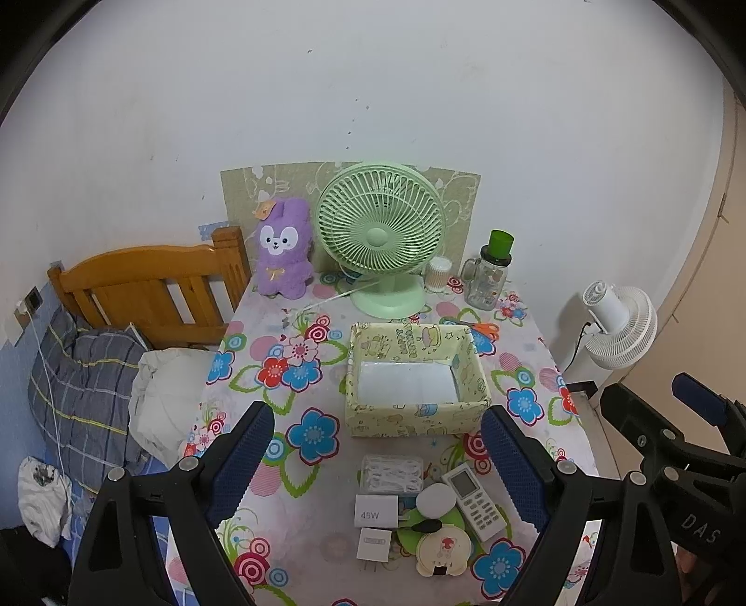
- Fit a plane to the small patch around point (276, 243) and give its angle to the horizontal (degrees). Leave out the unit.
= 55
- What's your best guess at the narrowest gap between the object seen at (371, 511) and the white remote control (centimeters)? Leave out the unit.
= 7
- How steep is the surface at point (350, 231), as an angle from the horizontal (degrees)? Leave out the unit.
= 84
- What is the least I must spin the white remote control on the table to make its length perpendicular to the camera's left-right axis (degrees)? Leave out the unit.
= 28
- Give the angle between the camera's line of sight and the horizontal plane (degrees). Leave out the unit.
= 40
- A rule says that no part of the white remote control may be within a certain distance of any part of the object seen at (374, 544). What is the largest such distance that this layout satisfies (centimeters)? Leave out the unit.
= 10
